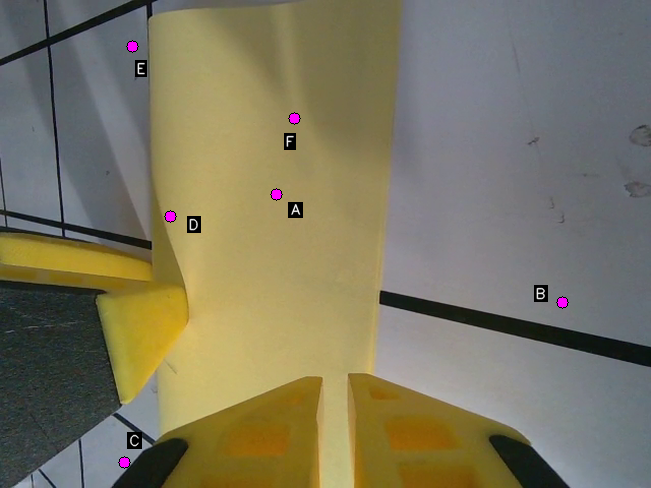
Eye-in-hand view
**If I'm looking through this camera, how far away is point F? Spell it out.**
Twelve centimetres

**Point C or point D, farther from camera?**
Point C

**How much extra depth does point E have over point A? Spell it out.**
Four centimetres

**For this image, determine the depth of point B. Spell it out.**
Eight centimetres

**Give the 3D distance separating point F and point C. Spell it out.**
Twenty-one centimetres

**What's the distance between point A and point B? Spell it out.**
Eight centimetres

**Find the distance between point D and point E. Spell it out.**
Eight centimetres

